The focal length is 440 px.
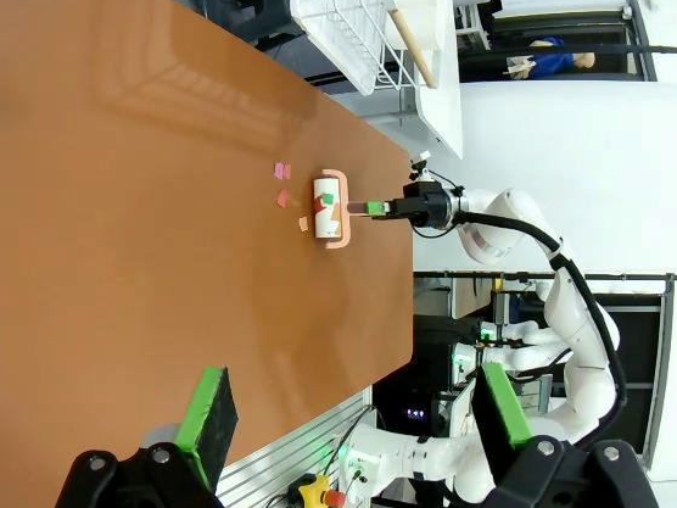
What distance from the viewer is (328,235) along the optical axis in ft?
2.316

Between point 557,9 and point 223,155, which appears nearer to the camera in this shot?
point 223,155

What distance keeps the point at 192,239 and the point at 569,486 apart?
461 mm

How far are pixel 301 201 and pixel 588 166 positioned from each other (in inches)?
67.90

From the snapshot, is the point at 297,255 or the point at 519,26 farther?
the point at 519,26

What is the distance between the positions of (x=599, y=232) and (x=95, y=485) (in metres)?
2.192

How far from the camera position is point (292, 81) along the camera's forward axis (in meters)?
0.664

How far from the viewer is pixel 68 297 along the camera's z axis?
0.343 meters

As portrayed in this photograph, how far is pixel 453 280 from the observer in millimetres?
2127

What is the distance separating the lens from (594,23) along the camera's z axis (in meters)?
2.759

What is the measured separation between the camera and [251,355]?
0.569 meters

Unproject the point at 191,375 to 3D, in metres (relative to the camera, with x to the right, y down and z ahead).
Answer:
(-0.167, 0.138, 0.472)

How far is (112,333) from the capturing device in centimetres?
38.3

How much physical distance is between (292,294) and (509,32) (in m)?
3.171

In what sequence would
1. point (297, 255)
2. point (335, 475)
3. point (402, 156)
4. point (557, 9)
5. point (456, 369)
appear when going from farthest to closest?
1. point (557, 9)
2. point (456, 369)
3. point (402, 156)
4. point (335, 475)
5. point (297, 255)

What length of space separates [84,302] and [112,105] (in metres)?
0.193

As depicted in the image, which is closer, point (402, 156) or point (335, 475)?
point (335, 475)

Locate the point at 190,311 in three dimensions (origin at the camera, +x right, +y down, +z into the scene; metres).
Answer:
(-0.167, 0.065, 0.478)

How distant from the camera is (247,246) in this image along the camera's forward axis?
22.44 inches

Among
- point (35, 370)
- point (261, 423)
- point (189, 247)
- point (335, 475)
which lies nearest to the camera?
point (35, 370)

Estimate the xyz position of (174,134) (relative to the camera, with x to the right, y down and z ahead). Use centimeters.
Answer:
(-18.3, -13.2, 45.7)

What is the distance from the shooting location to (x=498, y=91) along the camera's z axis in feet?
6.489

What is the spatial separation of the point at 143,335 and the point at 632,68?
335.1 centimetres
